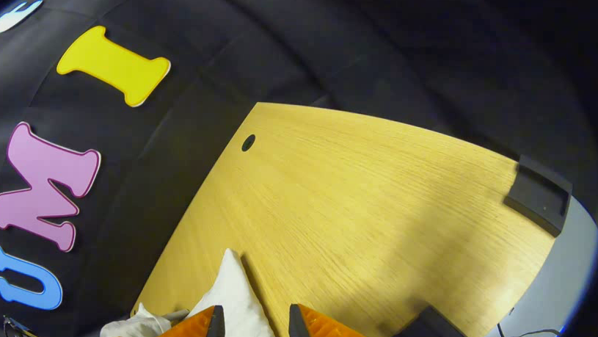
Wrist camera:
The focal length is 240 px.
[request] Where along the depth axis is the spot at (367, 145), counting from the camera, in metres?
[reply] 0.327 metres
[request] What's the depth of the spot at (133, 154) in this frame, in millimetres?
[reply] 505 millimetres
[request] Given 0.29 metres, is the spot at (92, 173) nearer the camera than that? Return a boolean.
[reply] False
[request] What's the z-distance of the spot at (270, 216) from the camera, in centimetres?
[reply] 39.1 centimetres
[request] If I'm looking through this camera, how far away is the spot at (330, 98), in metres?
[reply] 0.769 metres
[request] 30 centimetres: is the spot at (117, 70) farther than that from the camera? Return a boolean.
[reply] True
